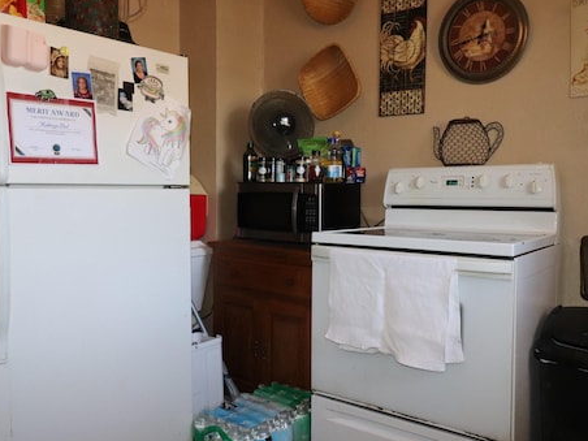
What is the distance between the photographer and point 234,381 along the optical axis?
2.69 metres

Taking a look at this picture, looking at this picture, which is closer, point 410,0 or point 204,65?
point 410,0

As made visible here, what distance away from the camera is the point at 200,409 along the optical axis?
90.2 inches

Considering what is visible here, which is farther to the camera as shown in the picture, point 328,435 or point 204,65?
point 204,65

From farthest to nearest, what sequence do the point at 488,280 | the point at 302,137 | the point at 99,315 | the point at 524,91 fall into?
1. the point at 302,137
2. the point at 524,91
3. the point at 99,315
4. the point at 488,280

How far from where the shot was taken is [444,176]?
7.16 ft

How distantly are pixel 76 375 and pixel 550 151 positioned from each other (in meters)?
1.98

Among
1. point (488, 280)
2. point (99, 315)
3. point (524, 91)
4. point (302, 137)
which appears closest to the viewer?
point (488, 280)

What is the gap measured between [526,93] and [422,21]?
628 millimetres

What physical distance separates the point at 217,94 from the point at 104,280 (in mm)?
1427

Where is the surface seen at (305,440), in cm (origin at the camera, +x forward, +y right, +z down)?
(213, 5, 91)

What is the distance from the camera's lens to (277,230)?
257cm

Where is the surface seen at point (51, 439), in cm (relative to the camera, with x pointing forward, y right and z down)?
(171, -77, 70)

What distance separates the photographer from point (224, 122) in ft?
9.64

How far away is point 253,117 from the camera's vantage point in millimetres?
2769

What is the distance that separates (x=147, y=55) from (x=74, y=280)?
0.84m

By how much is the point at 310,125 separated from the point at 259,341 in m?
1.15

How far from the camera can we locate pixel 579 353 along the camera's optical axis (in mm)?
1519

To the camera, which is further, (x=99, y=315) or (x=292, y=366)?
(x=292, y=366)

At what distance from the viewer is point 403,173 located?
2.33 meters

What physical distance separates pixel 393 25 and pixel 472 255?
1.45m

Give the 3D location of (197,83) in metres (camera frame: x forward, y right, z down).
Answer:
(2.99, -0.55, -0.78)

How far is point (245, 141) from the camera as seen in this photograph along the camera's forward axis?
120 inches
